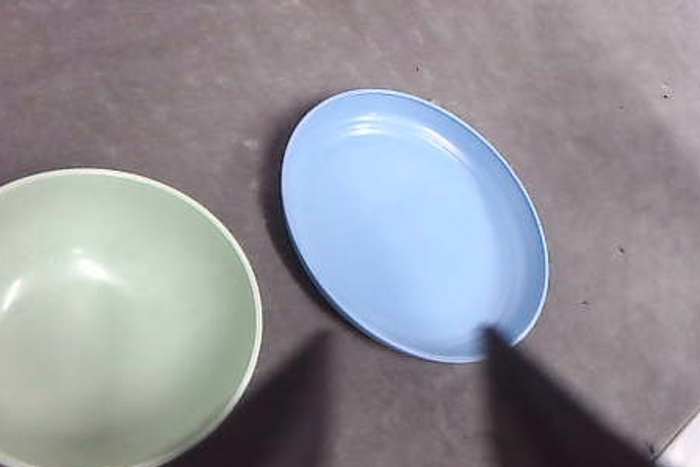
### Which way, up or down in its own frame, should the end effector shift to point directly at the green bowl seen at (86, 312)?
To aim directly at the green bowl seen at (86, 312), the end effector must shift, in its own frame, down.

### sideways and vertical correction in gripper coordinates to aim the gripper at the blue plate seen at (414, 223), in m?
Shift 0.002 m to the right and 0.126 m down.

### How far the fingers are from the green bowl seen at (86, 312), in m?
0.277 m in a straight line.

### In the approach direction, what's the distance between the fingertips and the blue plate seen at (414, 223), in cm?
33.1 cm ahead.

